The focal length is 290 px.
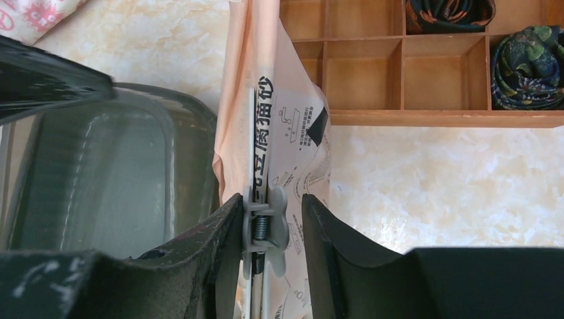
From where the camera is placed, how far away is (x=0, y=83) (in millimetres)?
104

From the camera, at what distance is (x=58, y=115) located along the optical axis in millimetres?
368

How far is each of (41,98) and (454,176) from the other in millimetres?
373

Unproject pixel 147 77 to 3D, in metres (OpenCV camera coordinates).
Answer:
(-0.195, -0.122, 0.415)

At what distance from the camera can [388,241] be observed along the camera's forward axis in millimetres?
337

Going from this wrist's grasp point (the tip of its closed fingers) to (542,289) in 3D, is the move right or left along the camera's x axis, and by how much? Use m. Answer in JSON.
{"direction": "right", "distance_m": 0.033}

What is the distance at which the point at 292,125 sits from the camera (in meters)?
0.205

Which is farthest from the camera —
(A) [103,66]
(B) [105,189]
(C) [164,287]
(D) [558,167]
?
(A) [103,66]

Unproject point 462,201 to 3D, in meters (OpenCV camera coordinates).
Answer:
(0.208, 0.046, 0.329)

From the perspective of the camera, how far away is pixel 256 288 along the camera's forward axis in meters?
0.156

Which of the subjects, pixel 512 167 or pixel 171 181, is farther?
pixel 512 167

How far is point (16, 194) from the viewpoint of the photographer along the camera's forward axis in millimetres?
347

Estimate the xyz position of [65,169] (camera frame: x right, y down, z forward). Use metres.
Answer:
(-0.302, 0.011, 0.396)

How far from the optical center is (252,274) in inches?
6.04

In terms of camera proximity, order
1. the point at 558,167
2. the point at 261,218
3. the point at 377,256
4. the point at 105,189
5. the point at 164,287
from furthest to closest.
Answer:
the point at 105,189 → the point at 558,167 → the point at 261,218 → the point at 377,256 → the point at 164,287

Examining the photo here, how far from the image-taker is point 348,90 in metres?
0.360

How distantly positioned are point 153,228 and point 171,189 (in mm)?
147

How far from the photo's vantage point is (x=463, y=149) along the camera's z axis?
0.335 metres

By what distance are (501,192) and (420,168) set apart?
9.1 cm

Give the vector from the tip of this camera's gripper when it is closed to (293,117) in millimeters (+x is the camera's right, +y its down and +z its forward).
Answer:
(12, -51, 55)

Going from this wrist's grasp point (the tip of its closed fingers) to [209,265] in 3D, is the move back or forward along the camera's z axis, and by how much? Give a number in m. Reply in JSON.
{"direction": "back", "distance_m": 0.080}

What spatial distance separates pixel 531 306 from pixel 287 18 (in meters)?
0.411

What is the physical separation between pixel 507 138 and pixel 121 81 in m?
0.515

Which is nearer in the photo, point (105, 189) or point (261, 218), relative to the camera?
point (261, 218)

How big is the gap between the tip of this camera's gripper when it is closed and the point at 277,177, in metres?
0.056

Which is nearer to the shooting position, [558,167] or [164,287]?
[164,287]

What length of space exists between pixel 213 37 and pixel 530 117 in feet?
1.284
